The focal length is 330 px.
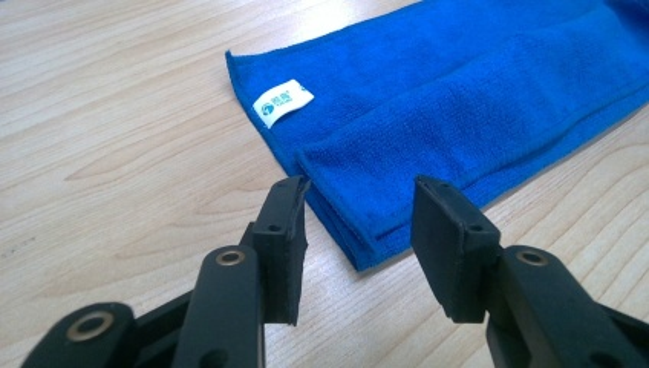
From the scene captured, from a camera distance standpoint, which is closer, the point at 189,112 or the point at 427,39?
the point at 189,112

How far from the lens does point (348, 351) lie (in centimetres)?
13.7

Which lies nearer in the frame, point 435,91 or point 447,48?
point 435,91

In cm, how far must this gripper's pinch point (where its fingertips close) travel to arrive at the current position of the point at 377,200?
5.7

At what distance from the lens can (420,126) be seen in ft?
0.588

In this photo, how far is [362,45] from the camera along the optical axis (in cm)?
23.0

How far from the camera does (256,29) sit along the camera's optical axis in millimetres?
236

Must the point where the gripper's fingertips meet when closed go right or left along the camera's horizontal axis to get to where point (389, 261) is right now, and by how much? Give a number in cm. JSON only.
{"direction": "right", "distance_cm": 2.1}

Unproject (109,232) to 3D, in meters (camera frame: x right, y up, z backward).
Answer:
(-0.104, -0.023, -0.159)

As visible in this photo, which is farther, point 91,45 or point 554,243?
point 91,45

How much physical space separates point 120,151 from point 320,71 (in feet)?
0.418

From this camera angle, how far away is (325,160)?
173 millimetres

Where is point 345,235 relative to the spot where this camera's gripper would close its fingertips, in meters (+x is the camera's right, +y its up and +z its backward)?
(0.000, -0.017, -0.044)

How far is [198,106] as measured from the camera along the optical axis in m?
0.199

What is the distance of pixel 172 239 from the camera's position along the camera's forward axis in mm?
158

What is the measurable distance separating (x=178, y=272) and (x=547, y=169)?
0.200 metres

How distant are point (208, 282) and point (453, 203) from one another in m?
0.061

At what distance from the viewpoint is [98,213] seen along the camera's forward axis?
0.163 m

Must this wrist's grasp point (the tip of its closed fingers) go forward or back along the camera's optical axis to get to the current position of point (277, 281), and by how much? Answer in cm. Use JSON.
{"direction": "back", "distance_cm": 3.8}

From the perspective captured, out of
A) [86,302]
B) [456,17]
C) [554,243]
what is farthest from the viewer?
[456,17]

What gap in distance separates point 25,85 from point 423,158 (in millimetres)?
244

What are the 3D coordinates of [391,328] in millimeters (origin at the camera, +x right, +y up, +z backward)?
(28, -62, -142)

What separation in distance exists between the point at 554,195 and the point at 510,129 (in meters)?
0.042

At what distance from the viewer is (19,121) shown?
189mm

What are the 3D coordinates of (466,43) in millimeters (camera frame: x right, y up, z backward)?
(99, 99, -233)

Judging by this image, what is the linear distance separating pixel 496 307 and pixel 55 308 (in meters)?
0.170

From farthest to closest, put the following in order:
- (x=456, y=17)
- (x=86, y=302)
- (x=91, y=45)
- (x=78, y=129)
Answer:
1. (x=456, y=17)
2. (x=91, y=45)
3. (x=78, y=129)
4. (x=86, y=302)
